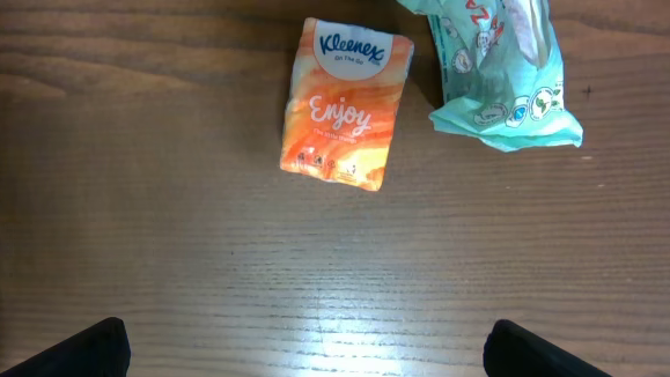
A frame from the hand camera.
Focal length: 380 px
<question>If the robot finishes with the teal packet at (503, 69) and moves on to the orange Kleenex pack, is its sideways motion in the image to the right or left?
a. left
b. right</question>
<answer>a</answer>
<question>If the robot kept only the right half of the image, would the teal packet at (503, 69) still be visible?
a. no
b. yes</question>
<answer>b</answer>
